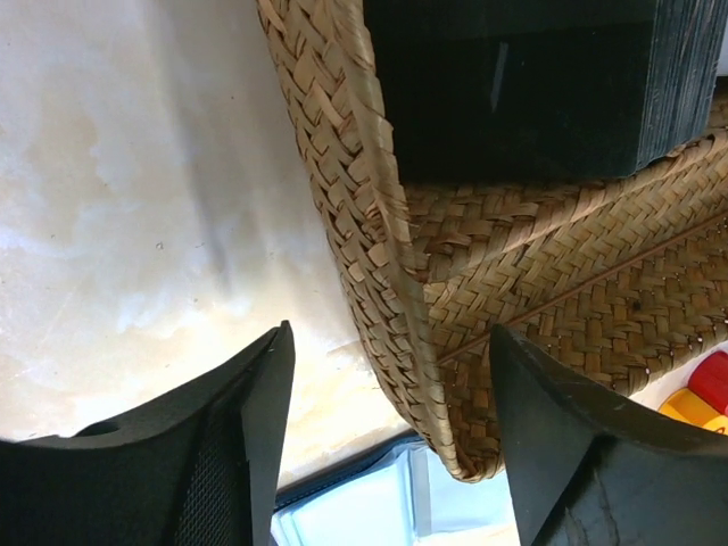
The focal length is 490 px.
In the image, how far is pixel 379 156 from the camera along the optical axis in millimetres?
94

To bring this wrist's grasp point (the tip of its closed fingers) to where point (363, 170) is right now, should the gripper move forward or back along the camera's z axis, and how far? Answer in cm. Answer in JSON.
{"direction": "back", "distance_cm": 4.8}

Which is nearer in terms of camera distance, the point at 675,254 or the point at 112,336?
the point at 112,336

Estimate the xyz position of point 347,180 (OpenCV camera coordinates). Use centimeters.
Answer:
(-0.3, -2.0, 10.9)

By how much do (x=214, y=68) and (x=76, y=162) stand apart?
0.141 ft

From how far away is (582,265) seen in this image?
0.226 meters

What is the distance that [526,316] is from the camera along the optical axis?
22.3 cm

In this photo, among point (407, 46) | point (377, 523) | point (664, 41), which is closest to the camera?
point (664, 41)

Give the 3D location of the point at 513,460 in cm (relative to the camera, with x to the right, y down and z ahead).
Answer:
(3.6, 4.6, 11.7)

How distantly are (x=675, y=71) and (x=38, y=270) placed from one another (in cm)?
16.8

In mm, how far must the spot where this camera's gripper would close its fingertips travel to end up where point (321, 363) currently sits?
61

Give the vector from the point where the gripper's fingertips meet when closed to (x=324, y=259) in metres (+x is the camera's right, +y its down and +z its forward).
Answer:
(-0.022, -0.024, 0.027)

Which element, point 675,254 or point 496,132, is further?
point 675,254

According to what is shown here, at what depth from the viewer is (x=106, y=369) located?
6.50 inches

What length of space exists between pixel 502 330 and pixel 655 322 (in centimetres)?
11.5

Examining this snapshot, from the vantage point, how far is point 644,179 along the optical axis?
12.4 cm

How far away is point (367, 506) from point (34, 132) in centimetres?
21.8

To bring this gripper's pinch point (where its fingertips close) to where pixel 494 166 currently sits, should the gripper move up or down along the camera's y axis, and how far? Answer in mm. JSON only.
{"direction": "up", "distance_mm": 47}

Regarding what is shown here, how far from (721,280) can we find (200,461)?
0.237 metres

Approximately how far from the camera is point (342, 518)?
0.819 feet

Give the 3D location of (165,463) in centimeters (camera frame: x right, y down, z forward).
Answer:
(-2.6, 2.5, 6.7)

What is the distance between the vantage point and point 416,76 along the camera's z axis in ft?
0.394

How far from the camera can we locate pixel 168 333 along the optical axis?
0.167 metres

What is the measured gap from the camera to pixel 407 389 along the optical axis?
0.149m

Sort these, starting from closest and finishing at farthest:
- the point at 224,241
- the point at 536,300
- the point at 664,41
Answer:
1. the point at 664,41
2. the point at 224,241
3. the point at 536,300

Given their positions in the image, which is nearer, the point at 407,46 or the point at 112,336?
the point at 407,46

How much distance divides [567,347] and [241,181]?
0.150 m
